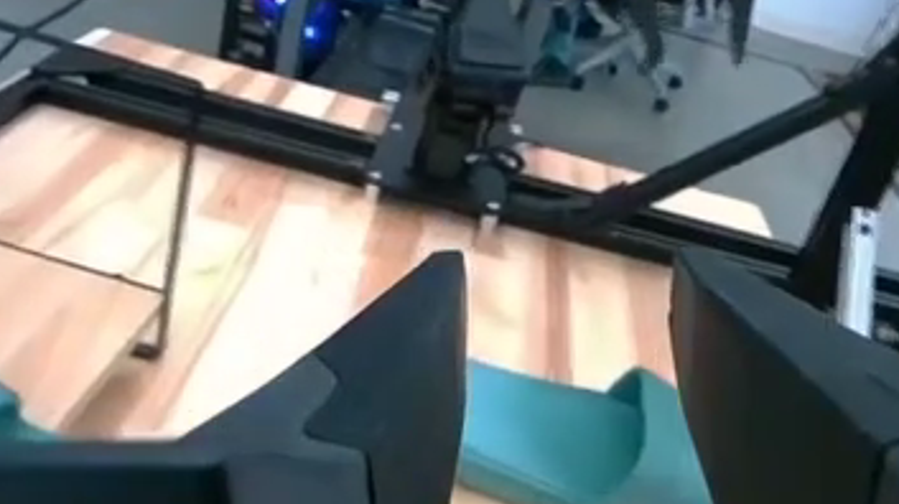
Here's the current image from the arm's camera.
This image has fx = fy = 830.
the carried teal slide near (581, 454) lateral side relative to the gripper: right
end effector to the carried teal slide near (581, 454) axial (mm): 296
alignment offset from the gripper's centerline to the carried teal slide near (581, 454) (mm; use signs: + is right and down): (36, 282)
